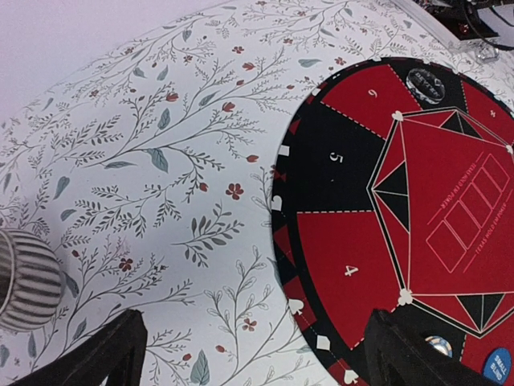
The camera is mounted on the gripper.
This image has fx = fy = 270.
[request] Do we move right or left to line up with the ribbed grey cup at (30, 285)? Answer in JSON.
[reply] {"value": "left"}
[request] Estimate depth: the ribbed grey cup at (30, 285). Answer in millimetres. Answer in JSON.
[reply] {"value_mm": 167}
